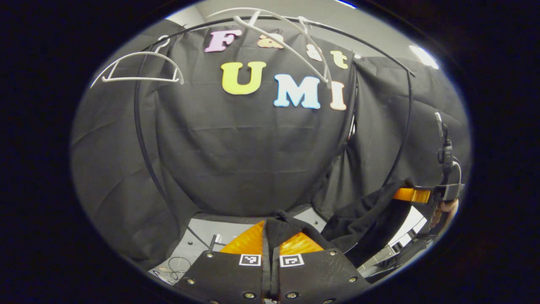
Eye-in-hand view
Query: From the surface at (x=265, y=233), how far is the surface at (x=281, y=237)?
Result: 0.015m
Query: Along the viewing direction, how far away is the surface at (x=272, y=233)?
1. 0.068m 2. 0.098m 3. 0.203m 4. 0.141m
Result: 2
Query: Compute the depth of the surface at (x=258, y=243) in camera coordinates.
1. 0.083m 2. 0.050m
Result: 1
Query: how far between the surface at (x=257, y=244) and the surface at (x=258, y=243)
Result: 0.002m
Query: The surface at (x=281, y=237): less than 0.06m from camera?
1. No 2. Yes
Result: 1
Query: Estimate how far the surface at (x=272, y=233) lies from the surface at (x=287, y=232) in the physical scene.
Result: 0.013m
Query: Find the distance between the surface at (x=265, y=233) and the camera.
1. 0.167m 2. 0.098m 3. 0.034m 4. 0.058m
Result: 2
Query: What's the distance to the surface at (x=287, y=232) from the camera position?
1. 0.211m 2. 0.046m 3. 0.098m 4. 0.021m
Result: 3
